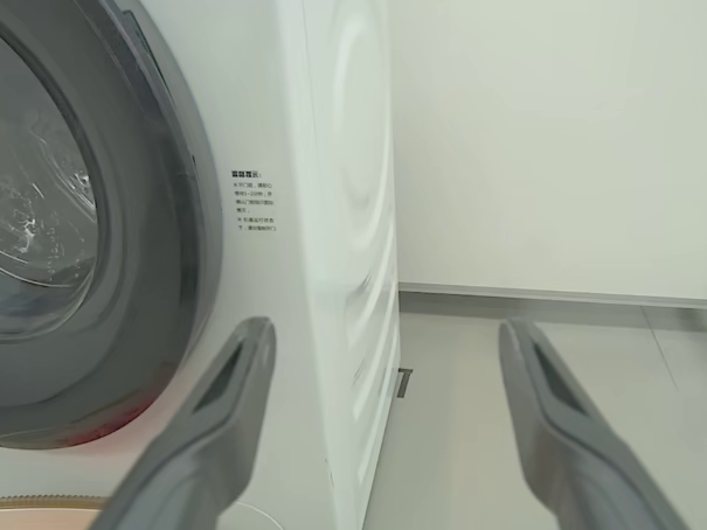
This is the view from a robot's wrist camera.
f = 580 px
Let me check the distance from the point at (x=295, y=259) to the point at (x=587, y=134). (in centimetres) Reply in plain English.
Looks like 64.8 cm.

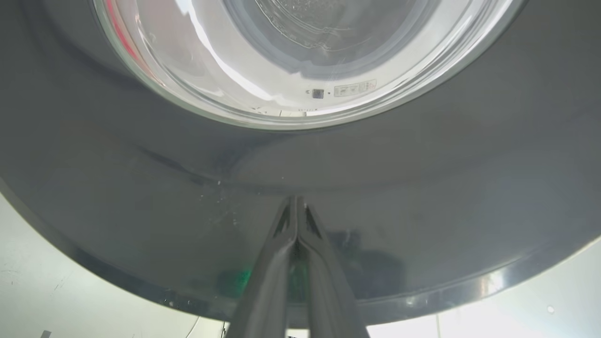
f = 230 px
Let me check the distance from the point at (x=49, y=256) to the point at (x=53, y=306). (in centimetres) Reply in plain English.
Looks like 9.1 cm.

